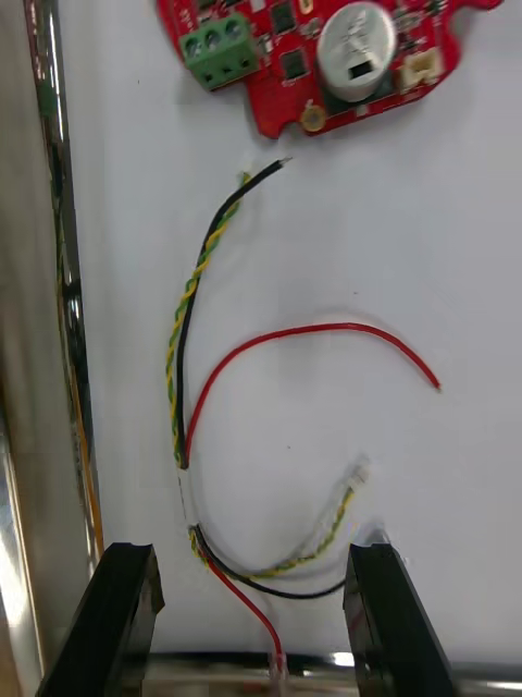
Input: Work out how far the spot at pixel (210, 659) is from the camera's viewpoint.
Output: It's 175 millimeters away.
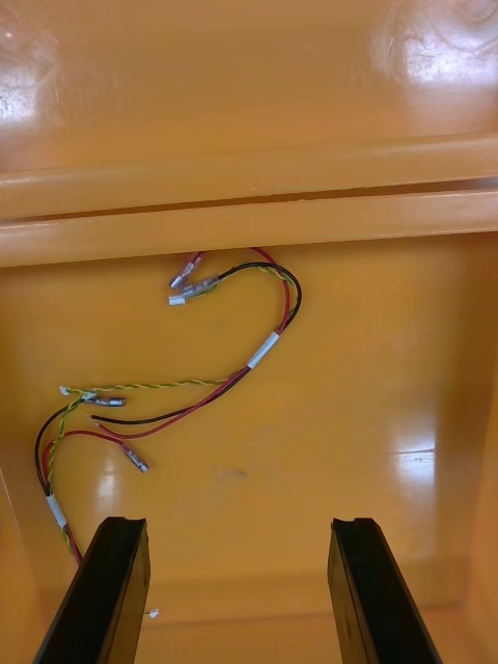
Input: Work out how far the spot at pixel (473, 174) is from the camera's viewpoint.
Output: It's 141 millimeters away.
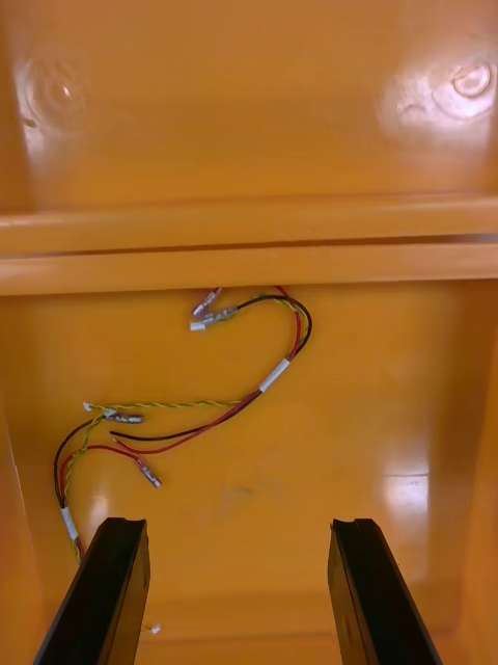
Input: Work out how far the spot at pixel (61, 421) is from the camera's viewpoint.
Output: It's 248 millimeters away.
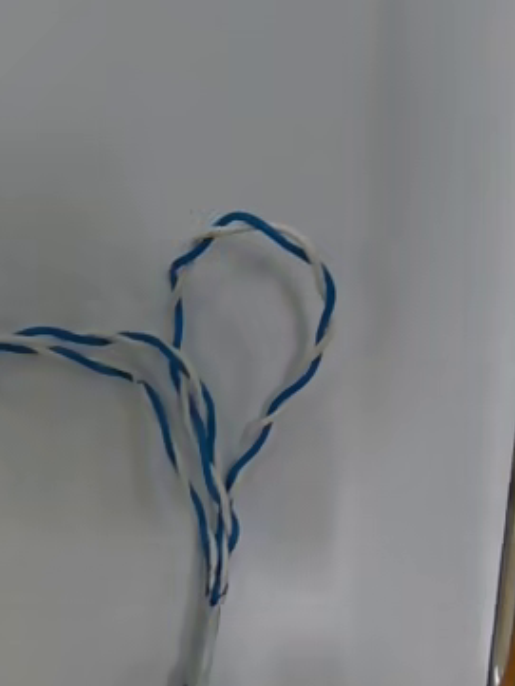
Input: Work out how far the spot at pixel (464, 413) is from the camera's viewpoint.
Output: It's 117 millimeters away.
